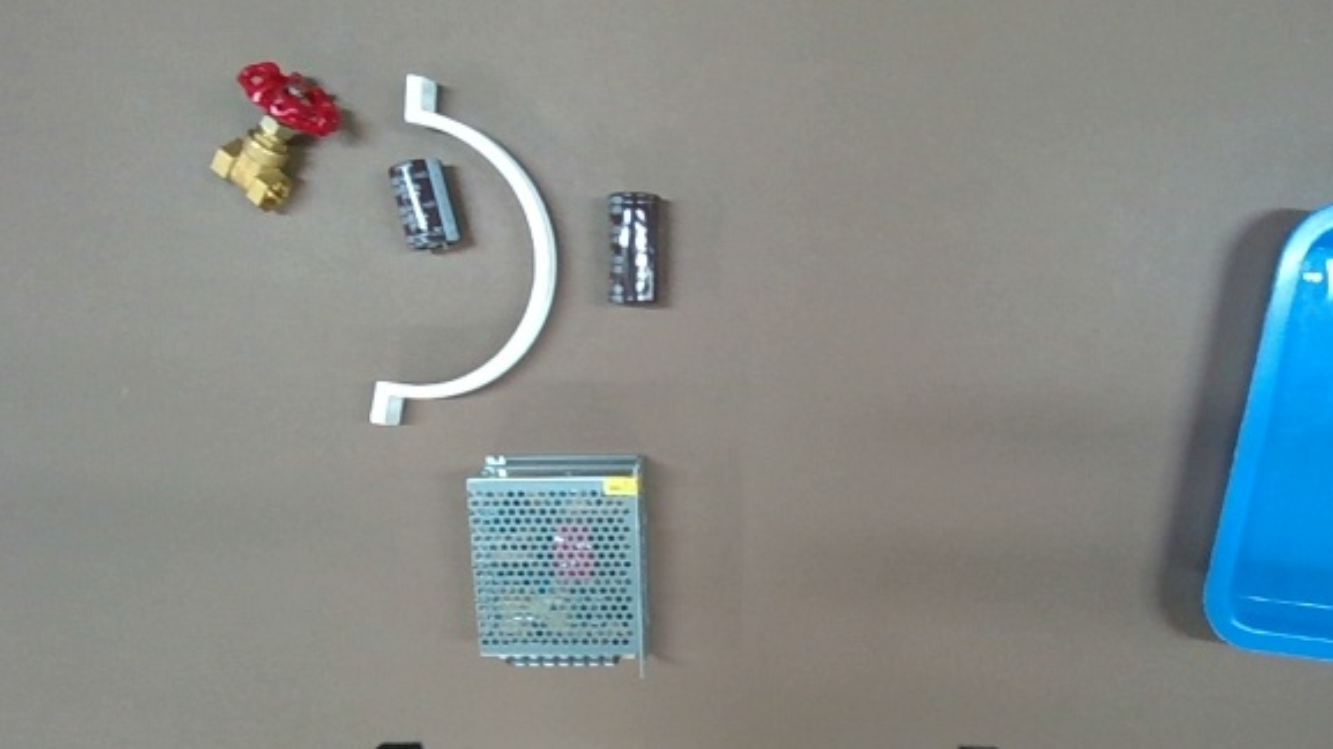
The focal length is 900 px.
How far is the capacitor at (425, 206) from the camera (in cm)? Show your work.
Physical size ≈ 4.9 cm
Endpoints: (413, 161), (436, 248)
Apparent size = √((436 − 413)² + (248 − 161)²) = 90 px
Distance = focal length × physical size / apparent size = 900 × 4.9 / 90 = 49.0 cm
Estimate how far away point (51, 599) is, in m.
0.569
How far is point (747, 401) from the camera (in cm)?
54.3
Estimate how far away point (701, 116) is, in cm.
51.4
